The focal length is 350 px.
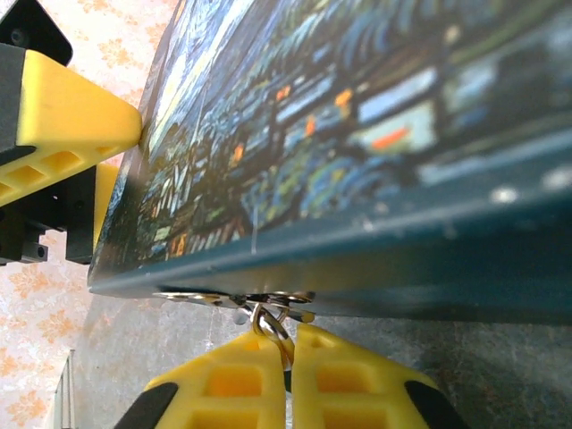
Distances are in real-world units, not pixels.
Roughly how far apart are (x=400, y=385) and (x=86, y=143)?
0.117 metres

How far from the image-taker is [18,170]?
116 millimetres

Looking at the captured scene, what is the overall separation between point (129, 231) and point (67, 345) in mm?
674

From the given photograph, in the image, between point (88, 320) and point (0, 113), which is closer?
point (0, 113)

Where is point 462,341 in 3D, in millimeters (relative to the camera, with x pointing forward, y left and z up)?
(88, -44, -33)

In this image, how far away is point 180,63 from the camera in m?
0.104

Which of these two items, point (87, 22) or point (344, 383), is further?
point (87, 22)

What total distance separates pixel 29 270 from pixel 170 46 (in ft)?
2.020

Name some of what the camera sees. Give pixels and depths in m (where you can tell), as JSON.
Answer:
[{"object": "key", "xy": [272, 323], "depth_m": 0.085}, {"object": "tin", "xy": [357, 134]}]

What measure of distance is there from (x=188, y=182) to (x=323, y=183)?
38 millimetres

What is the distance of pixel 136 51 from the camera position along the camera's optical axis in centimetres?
65.6

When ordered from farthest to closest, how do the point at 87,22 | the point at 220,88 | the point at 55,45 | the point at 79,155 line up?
the point at 87,22
the point at 55,45
the point at 79,155
the point at 220,88

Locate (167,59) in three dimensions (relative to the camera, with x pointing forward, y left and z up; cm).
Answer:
(12.8, 4.5, 5.6)

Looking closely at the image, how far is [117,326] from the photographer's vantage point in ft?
1.272

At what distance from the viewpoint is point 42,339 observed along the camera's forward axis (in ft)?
1.954

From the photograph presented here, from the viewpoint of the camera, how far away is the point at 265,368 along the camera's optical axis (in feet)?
0.227

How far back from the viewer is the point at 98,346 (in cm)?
43.6

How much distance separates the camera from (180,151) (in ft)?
0.237
